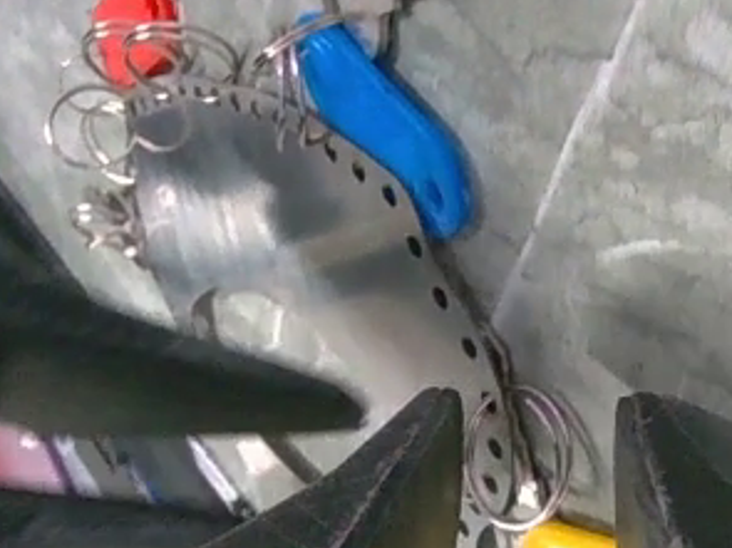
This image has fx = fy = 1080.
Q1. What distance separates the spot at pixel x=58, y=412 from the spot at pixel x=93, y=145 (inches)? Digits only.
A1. 6.6

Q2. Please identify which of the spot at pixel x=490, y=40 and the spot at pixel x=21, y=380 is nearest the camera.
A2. spot at pixel x=490, y=40

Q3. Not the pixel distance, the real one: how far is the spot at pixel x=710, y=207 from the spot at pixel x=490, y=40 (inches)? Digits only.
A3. 1.7

